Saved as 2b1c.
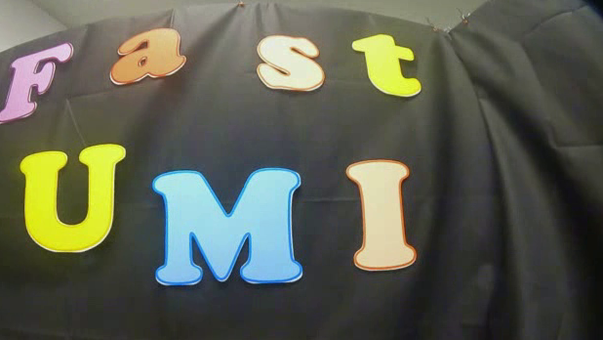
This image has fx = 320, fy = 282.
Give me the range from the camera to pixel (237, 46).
86.8 centimetres
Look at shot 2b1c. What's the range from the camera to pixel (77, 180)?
65.1 centimetres
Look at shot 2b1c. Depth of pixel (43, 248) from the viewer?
57.4 centimetres
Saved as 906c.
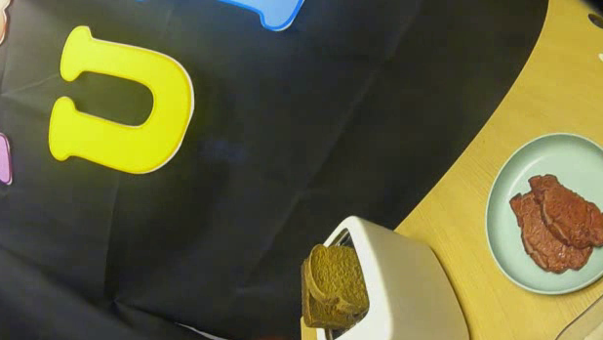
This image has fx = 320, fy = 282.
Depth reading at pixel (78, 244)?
59.7 centimetres
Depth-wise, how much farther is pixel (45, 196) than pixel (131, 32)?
9.6 centimetres
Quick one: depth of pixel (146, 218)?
59.2 centimetres
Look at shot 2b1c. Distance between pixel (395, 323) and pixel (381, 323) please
4.2 centimetres
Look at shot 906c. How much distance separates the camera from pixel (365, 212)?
62.0 centimetres
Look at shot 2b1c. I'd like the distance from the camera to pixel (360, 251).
71.7 centimetres
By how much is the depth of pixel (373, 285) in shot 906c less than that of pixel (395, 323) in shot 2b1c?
36.8 centimetres
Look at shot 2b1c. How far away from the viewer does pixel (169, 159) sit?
71.9 centimetres
